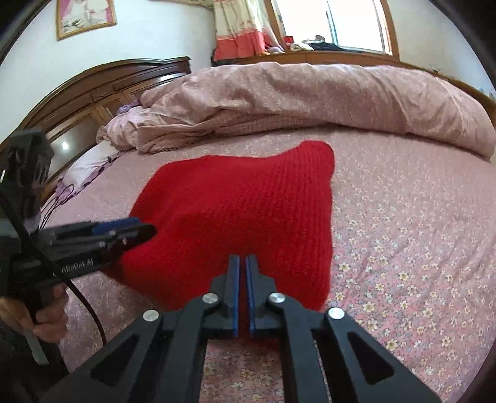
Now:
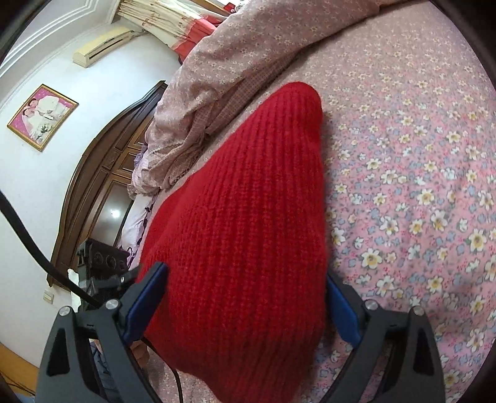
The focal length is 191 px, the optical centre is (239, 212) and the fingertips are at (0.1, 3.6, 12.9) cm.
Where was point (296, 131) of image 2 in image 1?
[323, 184]
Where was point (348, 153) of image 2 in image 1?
[340, 210]
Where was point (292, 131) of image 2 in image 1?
[321, 184]
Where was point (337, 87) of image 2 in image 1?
[346, 168]
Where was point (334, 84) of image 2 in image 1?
[345, 164]
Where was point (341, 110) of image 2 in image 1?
[342, 183]
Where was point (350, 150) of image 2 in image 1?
[341, 209]
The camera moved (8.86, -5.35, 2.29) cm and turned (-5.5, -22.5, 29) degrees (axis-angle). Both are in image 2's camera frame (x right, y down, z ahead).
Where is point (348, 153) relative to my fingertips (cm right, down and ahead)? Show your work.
Same point in image 1: (340, 210)
Lens distortion: large, but it mostly cancels out here
Corrected for the turn = (340, 210) rotated by (5.5, 22.5, -29) degrees = (442, 96)
Parallax in x = 442 − 348 = 94 px
Pixels from centre = 442 − 239 = 203 px
Depth = (focal length × move right − pixels from centre × move ahead) / parallax = (191 × 8.86 − 203 × 2.29) / 94 = (1692.26 − 464.87) / 94 = 1227.39 / 94 = 13.1 cm
Right of the camera ≈ 8.9 cm
Down from the camera ≈ -4.8 cm
From the fingertips = (right, down, depth) − fingertips = (8.9, -4.8, 13.1) − (0.1, 3.6, 12.9) = (8.8, -8.4, 0.2) cm
Between the fingers? no
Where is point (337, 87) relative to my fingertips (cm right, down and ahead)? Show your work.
Same point in image 1: (346, 168)
Lens distortion: too large to triangulate
Depth ≈ 16.2 cm
Right of the camera ≈ 11.2 cm
Down from the camera ≈ -14.3 cm
From the fingertips = (right, down, depth) − fingertips = (11.2, -14.3, 16.2) − (0.1, 3.6, 12.9) = (11.1, -17.9, 3.3) cm
Between the fingers? no
